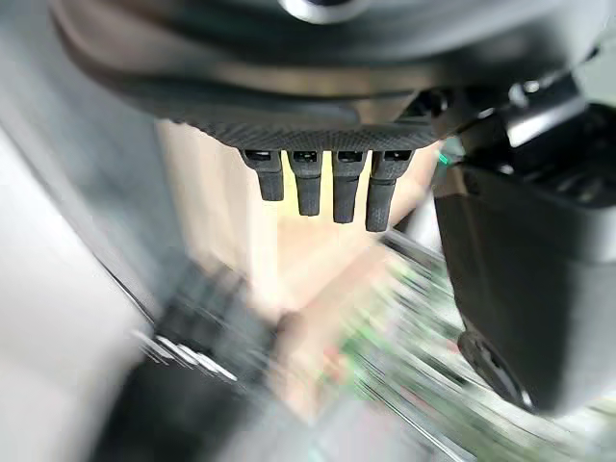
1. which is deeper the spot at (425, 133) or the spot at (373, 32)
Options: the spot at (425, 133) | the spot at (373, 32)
the spot at (425, 133)
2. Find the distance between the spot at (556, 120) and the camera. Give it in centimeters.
6 centimeters
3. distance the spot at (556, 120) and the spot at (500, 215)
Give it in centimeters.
2 centimeters
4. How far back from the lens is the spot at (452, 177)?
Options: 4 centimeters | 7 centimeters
7 centimeters
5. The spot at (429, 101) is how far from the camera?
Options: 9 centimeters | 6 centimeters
6 centimeters
